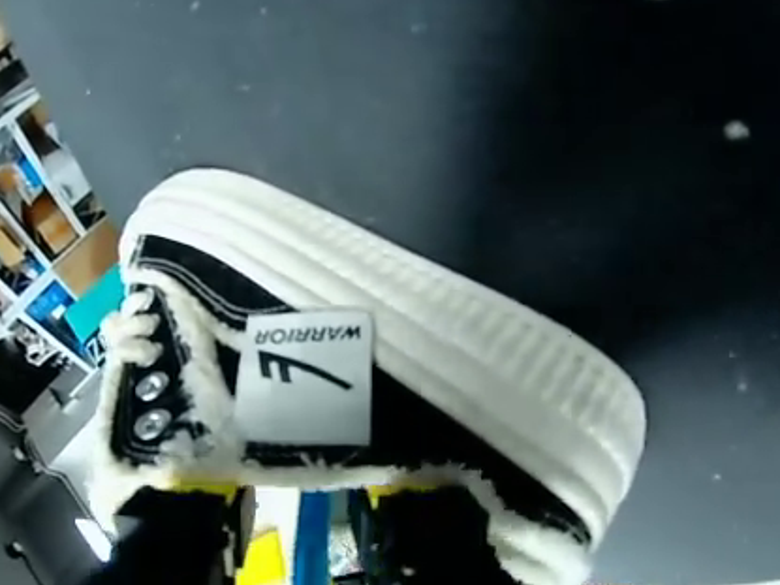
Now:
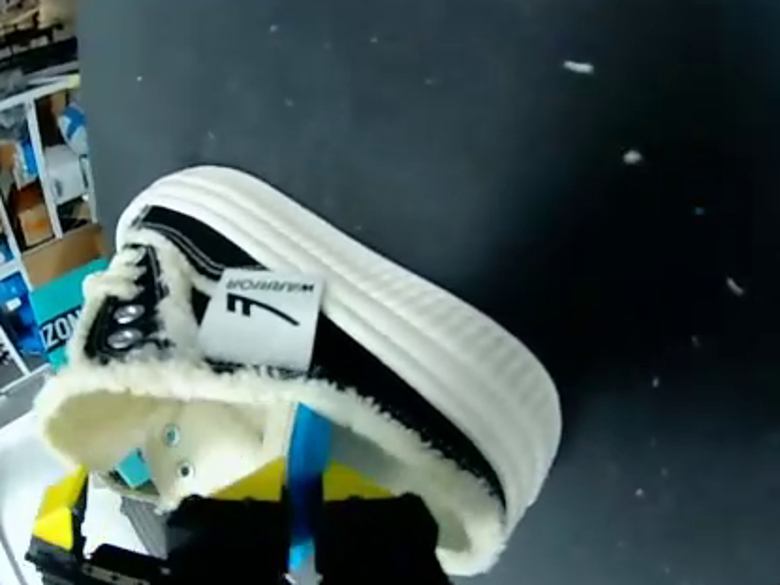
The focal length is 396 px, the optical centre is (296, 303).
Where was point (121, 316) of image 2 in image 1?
[144, 392]
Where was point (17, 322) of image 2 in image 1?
[68, 327]
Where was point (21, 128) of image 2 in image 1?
[12, 149]
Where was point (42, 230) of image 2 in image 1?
[65, 234]
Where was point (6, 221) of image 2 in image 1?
[27, 238]
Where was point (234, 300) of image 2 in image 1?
[267, 360]
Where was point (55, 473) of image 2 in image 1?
hidden
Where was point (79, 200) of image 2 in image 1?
[91, 195]
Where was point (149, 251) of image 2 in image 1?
[157, 294]
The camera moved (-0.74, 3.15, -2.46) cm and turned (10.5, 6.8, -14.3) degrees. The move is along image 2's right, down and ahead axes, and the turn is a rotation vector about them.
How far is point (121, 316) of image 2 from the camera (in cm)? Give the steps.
Match in image 1: (144, 392)
Lens distortion: too large to triangulate
Depth ≈ 13.2 cm
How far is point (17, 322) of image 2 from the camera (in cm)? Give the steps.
Match in image 1: (68, 327)
Lens distortion: too large to triangulate
Depth ≈ 280.2 cm
